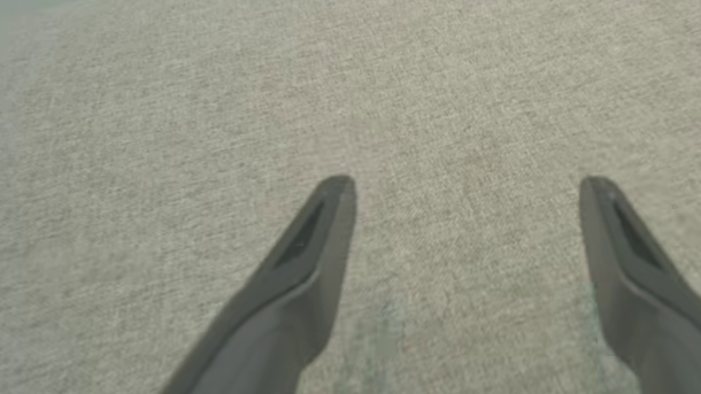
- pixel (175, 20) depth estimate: 25.3 centimetres.
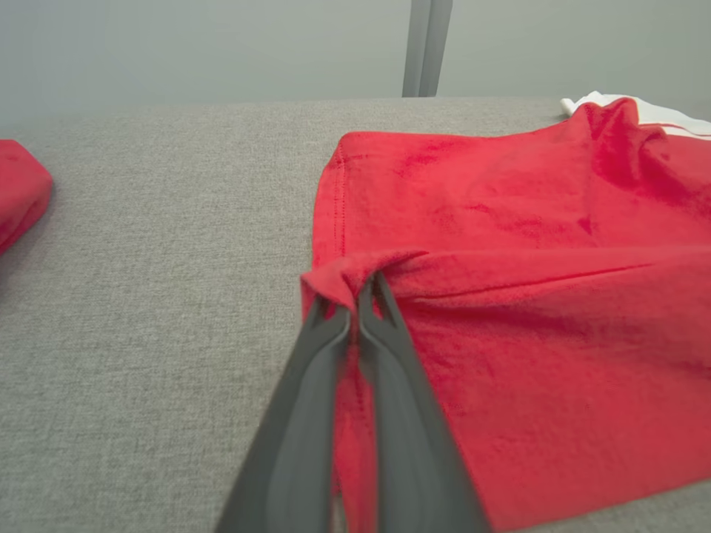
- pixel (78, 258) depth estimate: 17.8 centimetres.
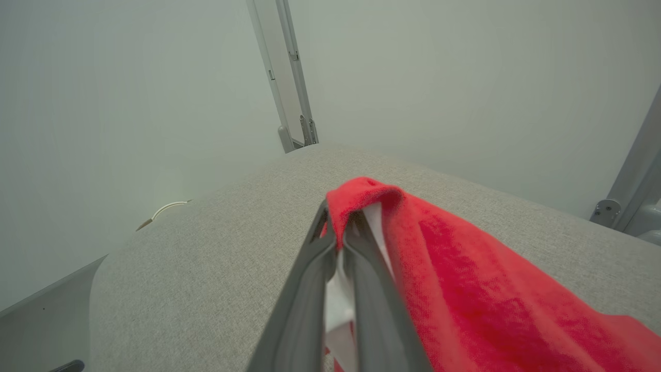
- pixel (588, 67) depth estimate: 39.7 centimetres.
